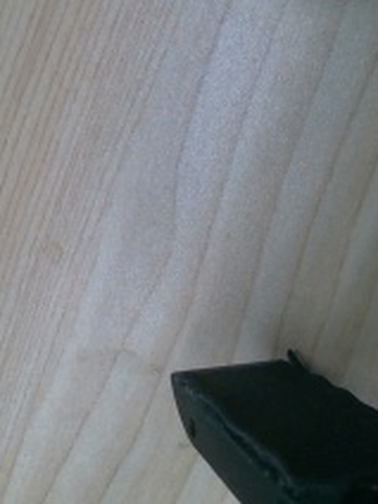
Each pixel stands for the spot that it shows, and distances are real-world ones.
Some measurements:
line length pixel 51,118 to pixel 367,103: 7 centimetres
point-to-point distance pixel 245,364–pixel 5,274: 7 centimetres
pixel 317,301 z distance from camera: 10 centimetres
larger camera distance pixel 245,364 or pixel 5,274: pixel 5,274
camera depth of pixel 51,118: 12 centimetres
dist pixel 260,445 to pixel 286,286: 4 centimetres
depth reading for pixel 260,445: 6 centimetres
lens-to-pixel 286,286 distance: 10 centimetres
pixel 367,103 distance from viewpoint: 9 centimetres
